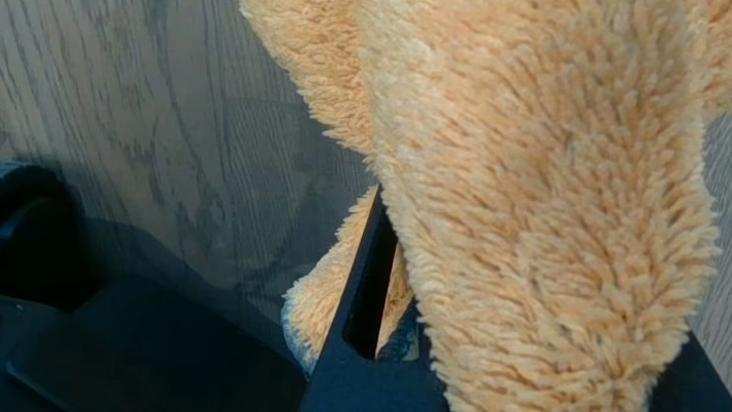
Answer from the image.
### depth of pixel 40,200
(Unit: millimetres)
498

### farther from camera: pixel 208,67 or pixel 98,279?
pixel 98,279

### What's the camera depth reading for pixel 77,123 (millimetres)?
502

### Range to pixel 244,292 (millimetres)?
554

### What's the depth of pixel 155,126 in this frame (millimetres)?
491

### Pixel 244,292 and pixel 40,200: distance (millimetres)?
164

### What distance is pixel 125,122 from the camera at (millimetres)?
494

